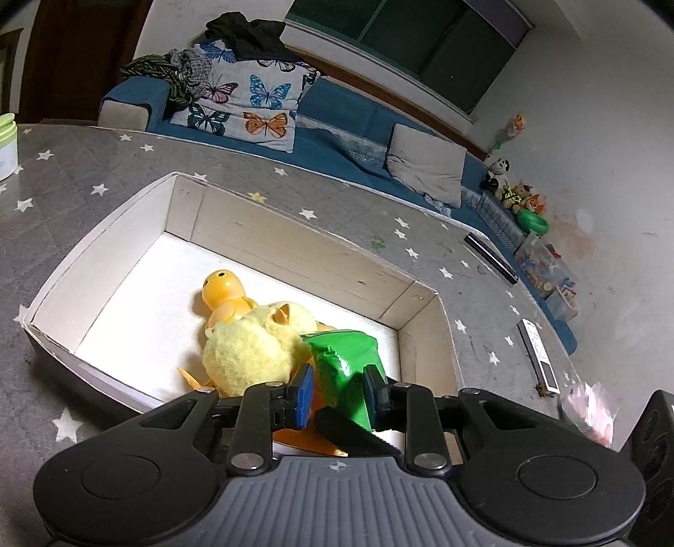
Question: Between the point at <599, 237> and the point at <467, 432>, what's closest to the camera?
Answer: the point at <467, 432>

Question: The point at <450, 77> or the point at <192, 309>: which one is nearer the camera?
Answer: the point at <192, 309>

Question: Looking at this photo, what's the depth of the point at <412, 372>? A rough figure will do.
Answer: 1 ft

Question: The point at <460, 189> is how far from the camera? A rough figure will do.
Answer: 7 ft

Question: Guess how far the point at <303, 141> is from the lens. A rough figure will do.
Answer: 5 ft

Question: I need the actual distance from the point at <460, 189> to the point at <412, 372>, not the on-screen one. A rough figure will do.
Answer: 7 ft

Question: How far are the point at <599, 237> and the point at <450, 77> from each other? A rough figure will do.
Answer: 6 ft

